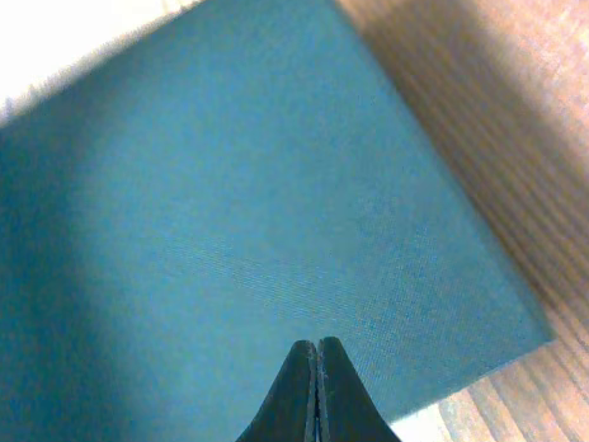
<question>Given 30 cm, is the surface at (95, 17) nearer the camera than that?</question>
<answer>No</answer>
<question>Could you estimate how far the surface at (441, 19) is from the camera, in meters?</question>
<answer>0.238</answer>
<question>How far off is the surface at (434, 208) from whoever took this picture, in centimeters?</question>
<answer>19.9</answer>
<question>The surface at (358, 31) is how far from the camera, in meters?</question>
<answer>0.265</answer>
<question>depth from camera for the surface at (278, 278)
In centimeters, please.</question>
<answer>21.9</answer>
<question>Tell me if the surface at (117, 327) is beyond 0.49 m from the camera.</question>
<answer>No</answer>
